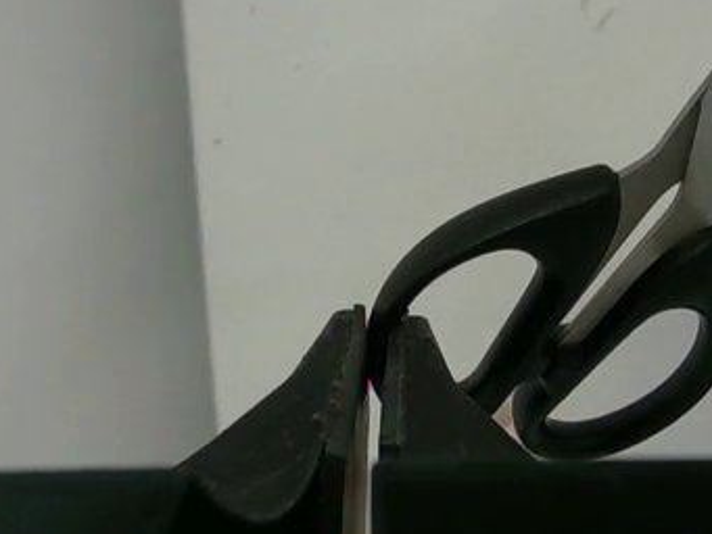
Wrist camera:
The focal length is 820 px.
Query: Depth to pixel (x=627, y=236), please. Measure in millimetres. Just the number.
Result: 128
Query: whether pixel (x=464, y=161) is farther from the viewer than pixel (x=214, y=80)
Yes or no?
Result: No
Query: Which is the more distant of pixel (x=287, y=199) and pixel (x=295, y=484)?
Result: pixel (x=287, y=199)
Query: Can you tell how far pixel (x=562, y=270) is from the camera? Measure in millimetres. Just the number.
Result: 130
